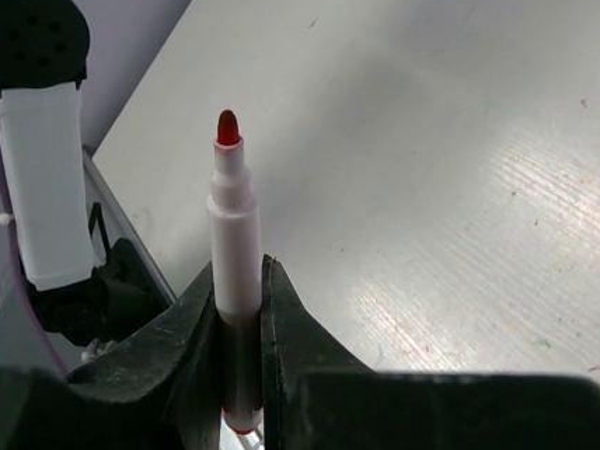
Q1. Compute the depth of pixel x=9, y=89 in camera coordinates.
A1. Roughly 33.8 cm.

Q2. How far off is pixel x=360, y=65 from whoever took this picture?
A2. Around 50.9 cm.

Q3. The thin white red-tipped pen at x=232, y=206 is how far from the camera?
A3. Around 9.3 cm.

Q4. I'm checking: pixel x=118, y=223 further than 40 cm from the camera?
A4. Yes

